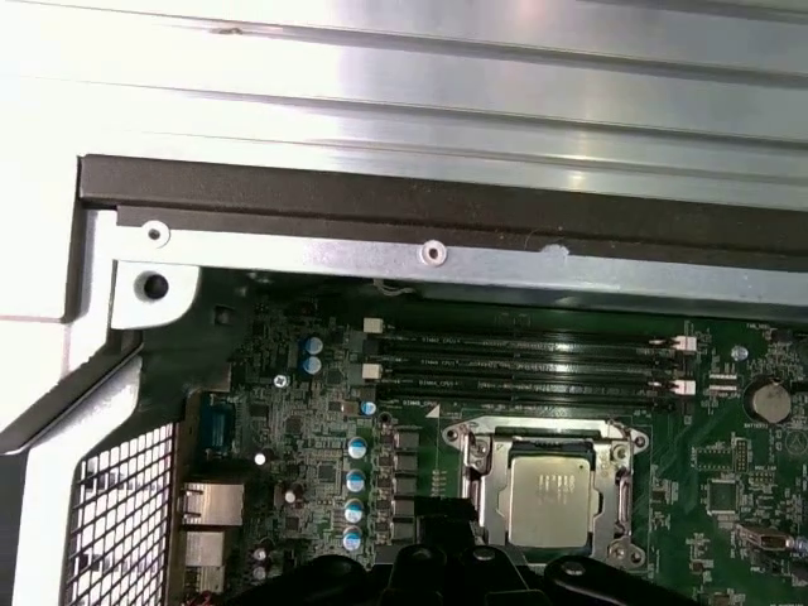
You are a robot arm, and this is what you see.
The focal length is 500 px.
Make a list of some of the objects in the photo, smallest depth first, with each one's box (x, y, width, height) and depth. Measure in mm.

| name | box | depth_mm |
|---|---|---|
| blue silver capacitor | [343, 499, 22, 25] | 225 |
| blue silver capacitor | [346, 470, 19, 22] | 226 |
| blue silver capacitor | [342, 526, 20, 26] | 226 |
| blue silver capacitor | [347, 437, 20, 23] | 227 |
| blue silver capacitor | [300, 356, 23, 19] | 227 |
| blue silver capacitor | [303, 336, 21, 20] | 228 |
| silver CPU processor | [442, 417, 207, 152] | 233 |
| green motherboard | [197, 288, 611, 318] | 234 |
| black RAM slot | [388, 369, 286, 20] | 235 |
| black RAM slot | [380, 393, 298, 19] | 236 |
| black RAM slot | [376, 376, 293, 22] | 238 |

